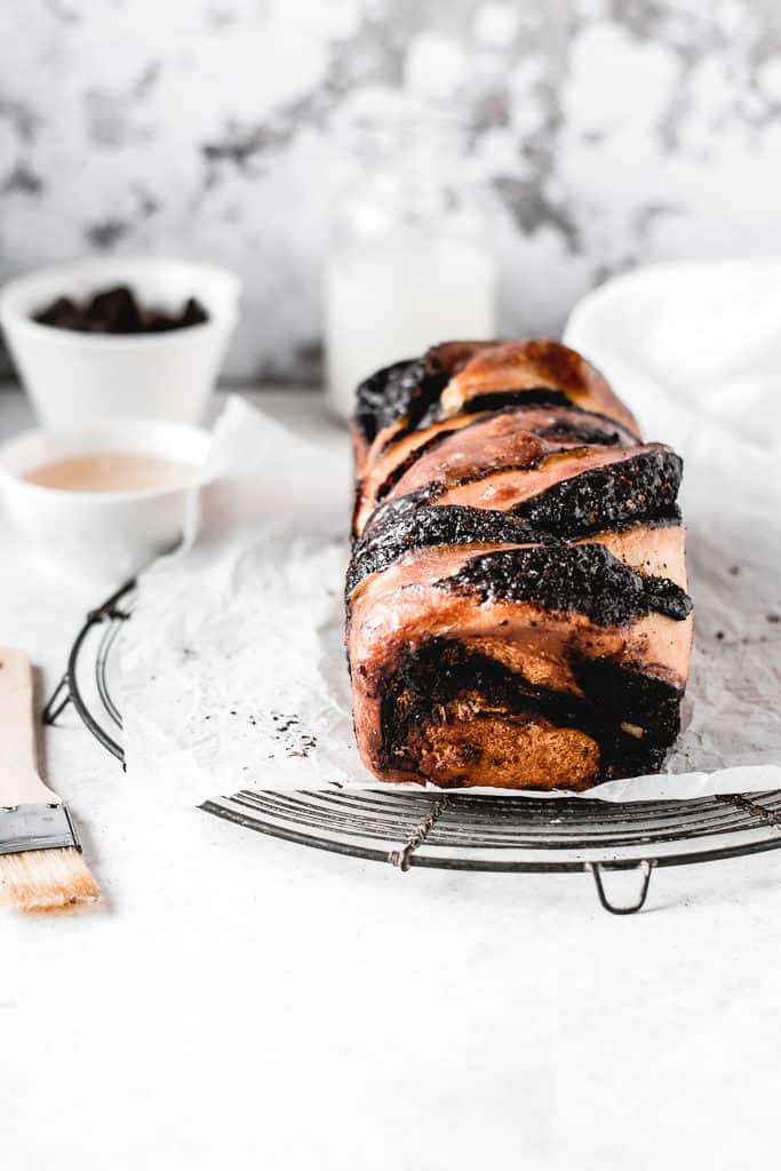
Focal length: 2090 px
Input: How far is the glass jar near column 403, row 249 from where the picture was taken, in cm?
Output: Around 110.5 cm.
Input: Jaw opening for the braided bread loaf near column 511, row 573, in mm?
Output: Somewhere near 114 mm.
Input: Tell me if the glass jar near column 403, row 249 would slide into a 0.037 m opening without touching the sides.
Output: Nope
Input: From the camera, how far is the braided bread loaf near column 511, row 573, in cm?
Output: Approximately 68.6 cm.
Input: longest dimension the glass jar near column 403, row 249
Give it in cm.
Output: Probably 16.7 cm.
